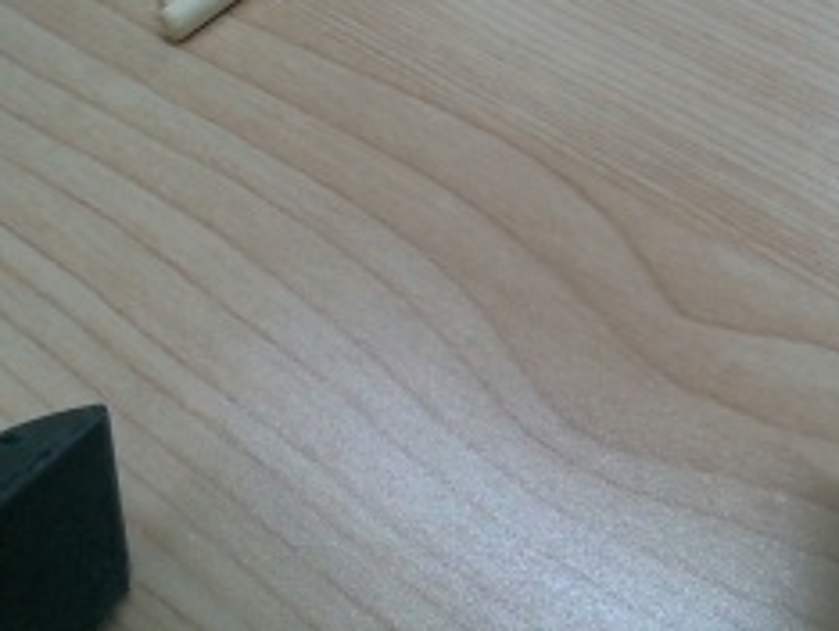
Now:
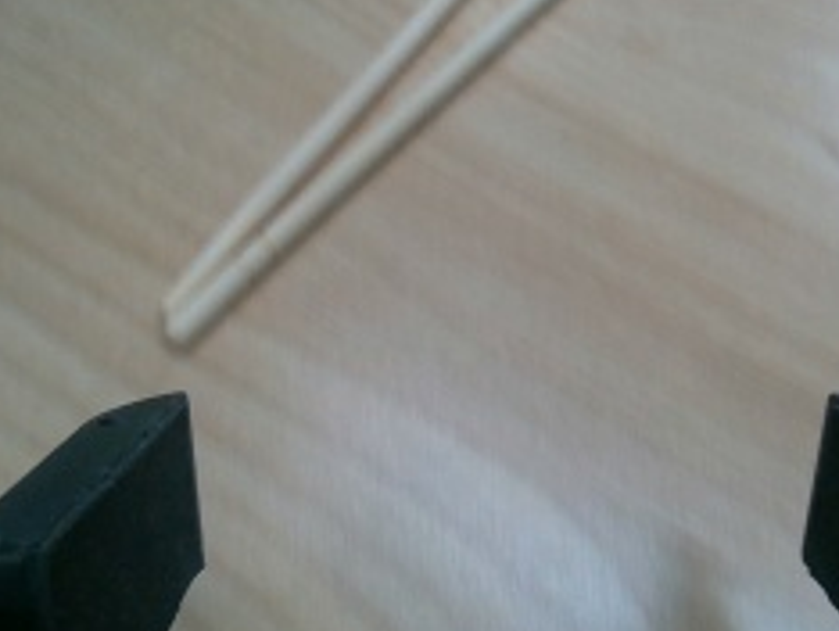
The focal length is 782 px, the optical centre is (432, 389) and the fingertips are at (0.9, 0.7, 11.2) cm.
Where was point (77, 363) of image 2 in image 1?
[73, 49]
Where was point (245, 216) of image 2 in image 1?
out of view
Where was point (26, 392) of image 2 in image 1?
[19, 73]
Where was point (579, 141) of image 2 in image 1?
out of view
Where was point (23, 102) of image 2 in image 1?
out of view
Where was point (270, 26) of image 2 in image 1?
out of view
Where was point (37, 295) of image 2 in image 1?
out of view
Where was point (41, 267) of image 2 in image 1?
out of view
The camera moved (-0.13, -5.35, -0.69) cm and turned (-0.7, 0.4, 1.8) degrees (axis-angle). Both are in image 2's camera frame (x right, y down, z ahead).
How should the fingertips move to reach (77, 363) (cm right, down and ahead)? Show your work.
Match in image 1: (73, 49)
Lens distortion: small
With the camera's turn undone = (73, 49) rotated by (0.7, -0.4, -1.8) degrees = (54, 48)
Parallax in y = 48 - 363 = -315 px
Pixels from centre = 48 - 389 = -341 px
Depth = (focal length × move down - pixels from centre × move ahead) / parallax = (782 × (-5.35) - (-341) × (-0.69)) / (-315) = (-4183.7 - 235.29) / (-315) = -4418.99 / (-315) = 14.0 cm
Right of the camera = (x - centre x) × depth / focal length = (77 - 432) × 14.0 / 782 = -6.4 cm
Down from the camera = (y - centre y) × depth / focal length = (363 - 389) × 14.0 / 782 = -0.5 cm
Offset = (right, down, depth) - fingertips = (-6.4, -0.5, 14.0) - (0.9, 0.7, 11.2) = (-7.3, -1.2, 2.8) cm
Between the fingers? no
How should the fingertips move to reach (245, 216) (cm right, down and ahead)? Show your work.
Match in image 1: out of view, so can't triangulate
Depth ≈ 15.3 cm
Right of the camera = (x - centre x) × depth / focal length = (245 - 432) × 15.3 / 782 = -3.7 cm
Down from the camera = (y - centre y) × depth / focal length = (216 - 389) × 15.3 / 782 = -3.4 cm
Offset = (right, down, depth) - fingertips = (-3.7, -3.4, 15.3) - (0.9, 0.7, 11.2) = (-4.6, -4.1, 4.1) cm
Between the fingers? no
